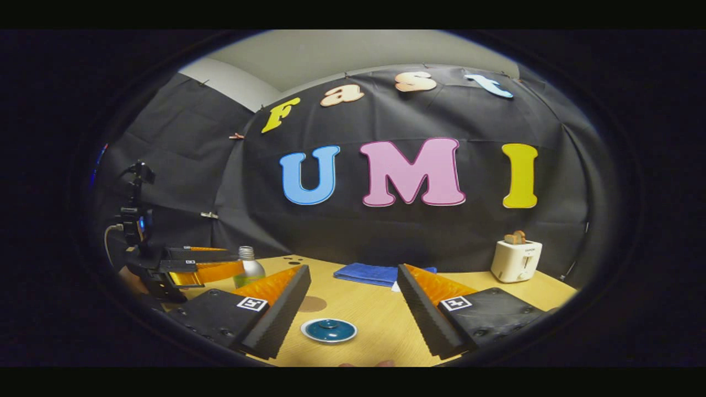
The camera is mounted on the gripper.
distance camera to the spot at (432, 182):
48.3 cm
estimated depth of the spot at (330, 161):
62.6 cm
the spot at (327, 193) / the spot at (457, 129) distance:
56.8 cm
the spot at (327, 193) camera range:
65.3 cm
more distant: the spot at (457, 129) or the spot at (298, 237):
the spot at (298, 237)
